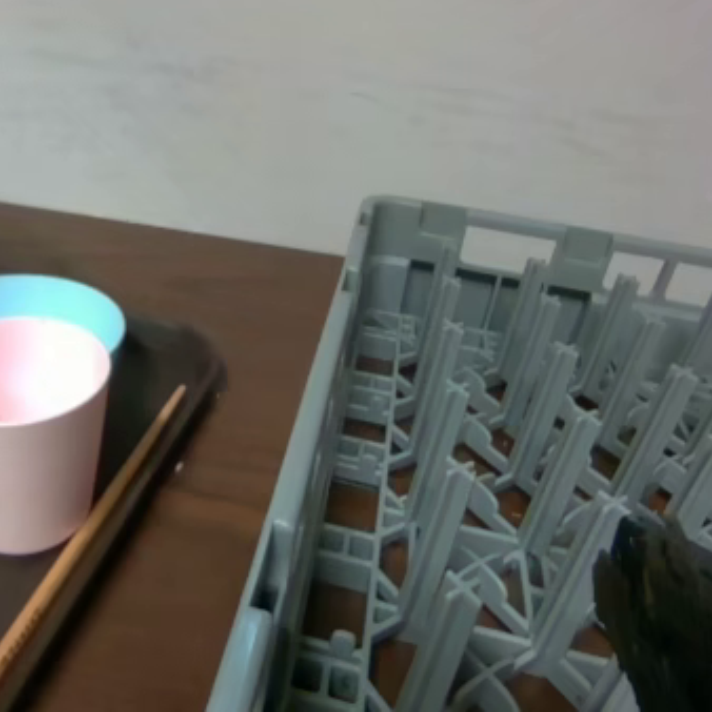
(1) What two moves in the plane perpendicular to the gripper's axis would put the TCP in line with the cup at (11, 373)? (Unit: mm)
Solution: Left: 109 mm, then down: 73 mm.
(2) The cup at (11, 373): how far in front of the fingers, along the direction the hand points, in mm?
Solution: 195 mm.
